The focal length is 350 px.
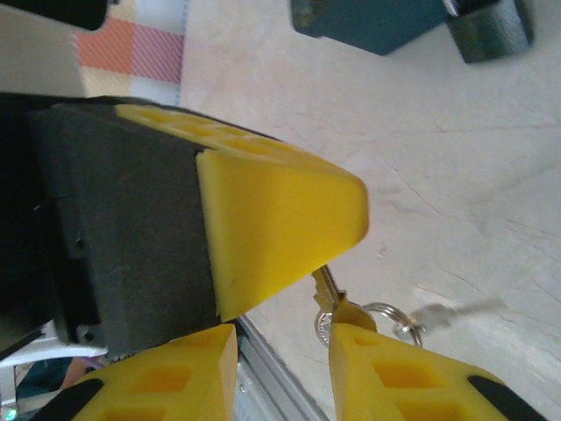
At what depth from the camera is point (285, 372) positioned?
1.172 ft

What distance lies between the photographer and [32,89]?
9.9 centimetres

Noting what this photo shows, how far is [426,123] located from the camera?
8.55 inches

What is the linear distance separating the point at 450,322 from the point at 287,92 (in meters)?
0.251

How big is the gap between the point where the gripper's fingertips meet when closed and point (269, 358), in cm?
31.7

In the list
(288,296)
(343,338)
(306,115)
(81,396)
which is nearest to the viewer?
(81,396)

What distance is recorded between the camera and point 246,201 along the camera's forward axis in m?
0.065

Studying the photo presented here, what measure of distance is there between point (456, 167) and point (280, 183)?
0.172m

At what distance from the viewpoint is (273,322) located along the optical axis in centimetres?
37.6

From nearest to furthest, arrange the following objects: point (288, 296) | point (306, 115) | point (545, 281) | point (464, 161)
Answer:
point (545, 281) < point (464, 161) < point (306, 115) < point (288, 296)

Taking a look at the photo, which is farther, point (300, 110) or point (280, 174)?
point (300, 110)

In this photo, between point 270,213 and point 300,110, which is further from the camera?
point 300,110

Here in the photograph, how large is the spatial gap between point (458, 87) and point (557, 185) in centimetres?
7.6

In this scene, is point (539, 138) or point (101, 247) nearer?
point (101, 247)

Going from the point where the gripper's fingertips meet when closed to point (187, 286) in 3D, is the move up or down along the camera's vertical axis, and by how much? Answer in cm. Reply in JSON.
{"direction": "up", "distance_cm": 2.0}

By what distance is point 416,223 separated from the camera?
0.225 m

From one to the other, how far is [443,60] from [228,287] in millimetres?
208

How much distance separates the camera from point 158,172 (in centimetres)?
6.5

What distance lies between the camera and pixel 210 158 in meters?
0.061

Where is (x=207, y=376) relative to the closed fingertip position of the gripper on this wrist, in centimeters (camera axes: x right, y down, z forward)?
(-1.5, -0.4, -2.8)

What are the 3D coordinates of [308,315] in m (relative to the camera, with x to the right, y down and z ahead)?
(0.030, 0.097, 0.324)

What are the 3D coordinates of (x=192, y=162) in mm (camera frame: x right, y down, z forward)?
(-15, -9, 62)

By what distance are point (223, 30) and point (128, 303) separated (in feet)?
1.569

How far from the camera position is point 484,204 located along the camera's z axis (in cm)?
18.9

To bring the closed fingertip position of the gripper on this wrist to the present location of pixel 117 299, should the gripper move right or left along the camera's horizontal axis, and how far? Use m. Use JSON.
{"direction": "left", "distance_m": 0.037}

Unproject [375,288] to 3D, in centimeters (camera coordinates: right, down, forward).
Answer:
(7.4, 5.7, 25.5)

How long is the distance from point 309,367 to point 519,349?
7.47 inches
